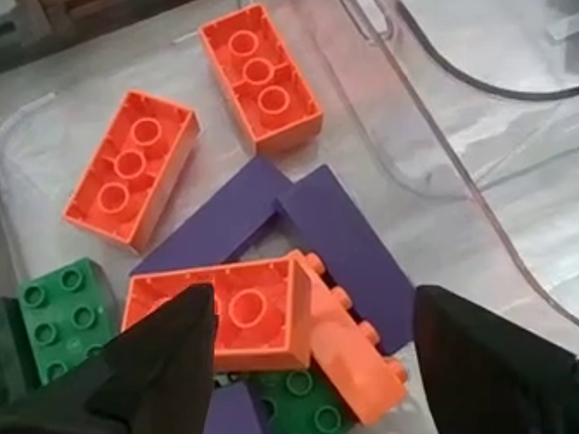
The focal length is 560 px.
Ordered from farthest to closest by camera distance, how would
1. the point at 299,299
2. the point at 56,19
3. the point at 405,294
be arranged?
the point at 56,19 → the point at 405,294 → the point at 299,299

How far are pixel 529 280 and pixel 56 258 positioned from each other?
208mm

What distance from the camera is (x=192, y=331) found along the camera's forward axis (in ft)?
0.278

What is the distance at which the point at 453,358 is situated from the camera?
8.8cm

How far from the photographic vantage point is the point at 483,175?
0.855 feet

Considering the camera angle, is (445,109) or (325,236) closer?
(325,236)

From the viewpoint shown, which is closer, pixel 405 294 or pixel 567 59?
pixel 405 294

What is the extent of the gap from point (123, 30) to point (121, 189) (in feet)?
0.332

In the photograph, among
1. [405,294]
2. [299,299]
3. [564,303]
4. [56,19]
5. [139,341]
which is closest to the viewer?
[139,341]

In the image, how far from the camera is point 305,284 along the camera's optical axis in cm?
18.7

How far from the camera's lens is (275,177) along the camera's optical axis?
236 millimetres

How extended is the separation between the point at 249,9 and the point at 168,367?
215 millimetres

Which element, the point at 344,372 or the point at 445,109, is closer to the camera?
the point at 344,372

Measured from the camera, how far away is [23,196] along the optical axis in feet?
0.838

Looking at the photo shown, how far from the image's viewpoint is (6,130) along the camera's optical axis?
26.5 centimetres

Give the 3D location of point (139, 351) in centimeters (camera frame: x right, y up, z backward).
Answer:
(-2.0, -1.8, -7.4)

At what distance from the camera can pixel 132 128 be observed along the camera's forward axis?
0.771 ft

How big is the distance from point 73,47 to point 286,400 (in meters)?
0.203

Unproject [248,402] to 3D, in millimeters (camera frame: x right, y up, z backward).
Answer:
(-15, -63, -190)

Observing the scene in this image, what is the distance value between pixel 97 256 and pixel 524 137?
20.3 centimetres

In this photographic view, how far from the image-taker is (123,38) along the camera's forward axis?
281 millimetres

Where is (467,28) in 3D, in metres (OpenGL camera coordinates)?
(0.087, 0.093, -0.284)

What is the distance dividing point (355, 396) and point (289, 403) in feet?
0.079
